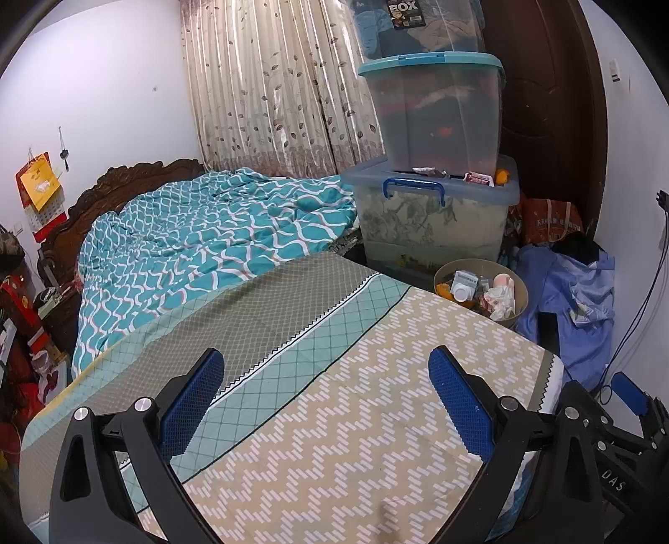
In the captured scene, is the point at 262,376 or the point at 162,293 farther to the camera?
the point at 162,293

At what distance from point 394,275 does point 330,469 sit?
610mm

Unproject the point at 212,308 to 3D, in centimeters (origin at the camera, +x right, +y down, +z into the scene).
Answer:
(-25.5, 5.9, 52.4)

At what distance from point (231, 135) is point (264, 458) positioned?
7.112 ft

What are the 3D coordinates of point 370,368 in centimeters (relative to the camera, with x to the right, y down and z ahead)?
(5.9, 12.3, 34.7)

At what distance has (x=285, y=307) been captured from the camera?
19.92 inches

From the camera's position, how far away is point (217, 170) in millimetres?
2124

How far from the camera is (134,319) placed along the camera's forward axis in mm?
522

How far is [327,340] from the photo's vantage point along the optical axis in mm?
411

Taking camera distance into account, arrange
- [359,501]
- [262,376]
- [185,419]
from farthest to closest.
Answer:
[262,376], [359,501], [185,419]

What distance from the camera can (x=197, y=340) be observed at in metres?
0.46

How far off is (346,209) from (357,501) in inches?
33.20

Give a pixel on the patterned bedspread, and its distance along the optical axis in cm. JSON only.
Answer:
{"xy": [335, 419], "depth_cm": 28.9}

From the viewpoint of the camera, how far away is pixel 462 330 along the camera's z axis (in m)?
0.37

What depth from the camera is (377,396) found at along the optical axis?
0.31 metres

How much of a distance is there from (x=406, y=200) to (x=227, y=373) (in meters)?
0.54

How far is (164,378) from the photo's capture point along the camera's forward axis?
0.38 m

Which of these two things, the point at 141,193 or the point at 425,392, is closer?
the point at 425,392
